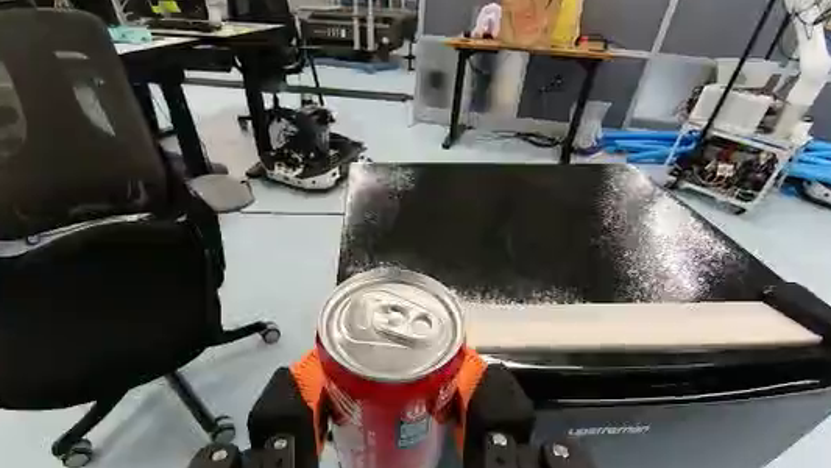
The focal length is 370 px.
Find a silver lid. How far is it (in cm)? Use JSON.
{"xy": [392, 322], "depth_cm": 14.5}
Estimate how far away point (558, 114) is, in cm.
303.5
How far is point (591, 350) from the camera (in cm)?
30.6
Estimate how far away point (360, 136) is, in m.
3.184
